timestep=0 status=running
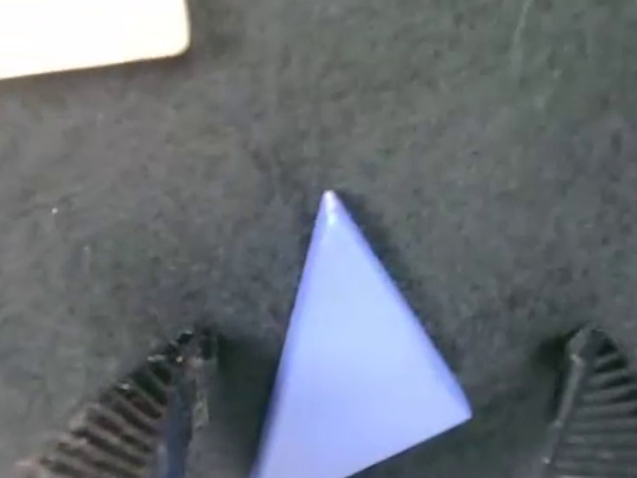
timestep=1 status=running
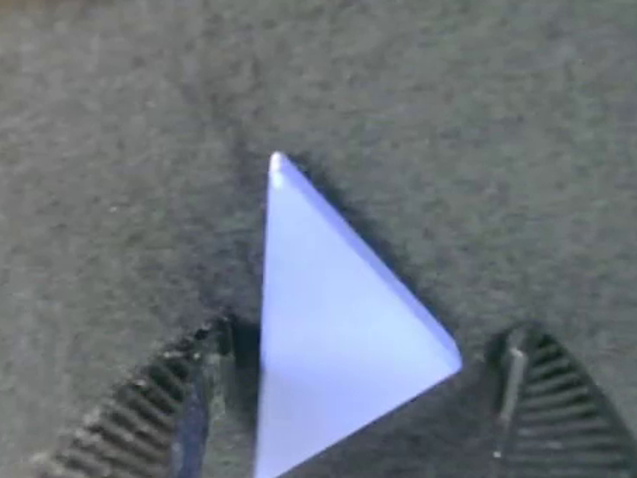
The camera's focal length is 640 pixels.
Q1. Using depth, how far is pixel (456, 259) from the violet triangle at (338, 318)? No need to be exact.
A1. 2 centimetres

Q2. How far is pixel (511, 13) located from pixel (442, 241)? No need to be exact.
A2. 4 centimetres

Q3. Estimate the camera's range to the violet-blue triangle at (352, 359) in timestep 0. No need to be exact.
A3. 11 centimetres

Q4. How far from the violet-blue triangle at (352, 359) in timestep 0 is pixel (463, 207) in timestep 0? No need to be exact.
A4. 3 centimetres

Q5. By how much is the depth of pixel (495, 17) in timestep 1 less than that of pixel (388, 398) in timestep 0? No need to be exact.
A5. 2 centimetres

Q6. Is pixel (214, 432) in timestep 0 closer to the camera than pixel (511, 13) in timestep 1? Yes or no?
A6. no

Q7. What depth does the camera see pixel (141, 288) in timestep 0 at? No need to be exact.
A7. 11 centimetres

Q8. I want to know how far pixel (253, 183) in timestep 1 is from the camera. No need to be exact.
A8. 10 centimetres

